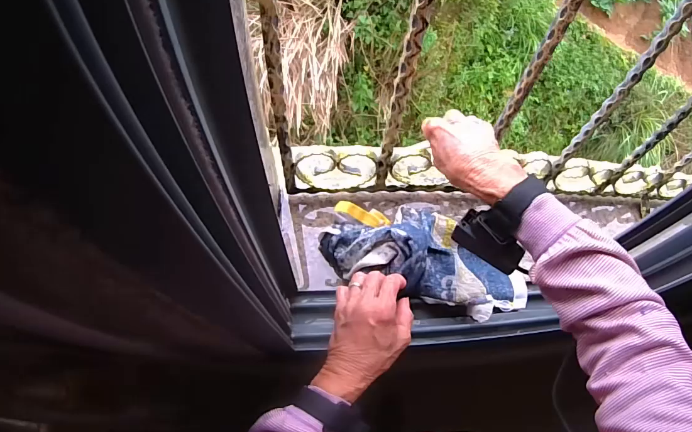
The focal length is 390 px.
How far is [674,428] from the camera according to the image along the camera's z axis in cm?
14.5

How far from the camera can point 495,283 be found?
462mm

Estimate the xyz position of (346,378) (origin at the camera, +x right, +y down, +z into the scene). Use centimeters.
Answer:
(-0.1, 15.7, 35.2)

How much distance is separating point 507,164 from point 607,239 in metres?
0.12

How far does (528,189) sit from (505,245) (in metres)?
0.06

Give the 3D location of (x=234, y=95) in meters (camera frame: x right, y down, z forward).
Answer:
(-0.048, -0.052, 0.156)

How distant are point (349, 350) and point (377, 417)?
98.4cm

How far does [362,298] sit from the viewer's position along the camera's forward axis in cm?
38.0

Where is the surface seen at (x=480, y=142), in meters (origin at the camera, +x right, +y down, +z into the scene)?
(0.128, -0.072, 0.350)

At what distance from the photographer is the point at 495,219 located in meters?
0.32

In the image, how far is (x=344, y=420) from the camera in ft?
1.10

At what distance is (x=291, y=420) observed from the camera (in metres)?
0.32

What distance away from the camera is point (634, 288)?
23.4 centimetres

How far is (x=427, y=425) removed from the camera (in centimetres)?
108.0

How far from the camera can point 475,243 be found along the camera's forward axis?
344mm
